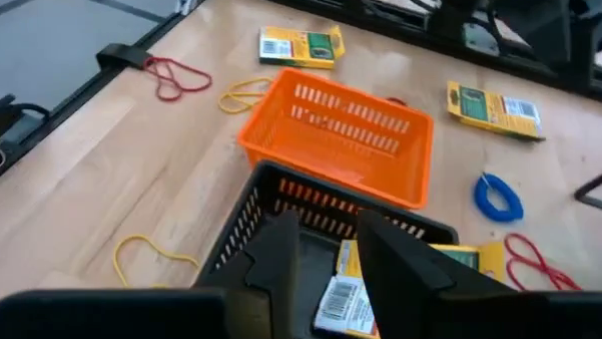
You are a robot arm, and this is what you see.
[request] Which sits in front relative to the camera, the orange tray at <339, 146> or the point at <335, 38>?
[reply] The orange tray at <339, 146>
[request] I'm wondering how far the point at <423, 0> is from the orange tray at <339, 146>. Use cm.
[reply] About 36cm
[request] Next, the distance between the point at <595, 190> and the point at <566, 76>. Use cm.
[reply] About 18cm
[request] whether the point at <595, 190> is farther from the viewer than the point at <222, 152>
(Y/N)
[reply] Y
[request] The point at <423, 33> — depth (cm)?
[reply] About 49cm
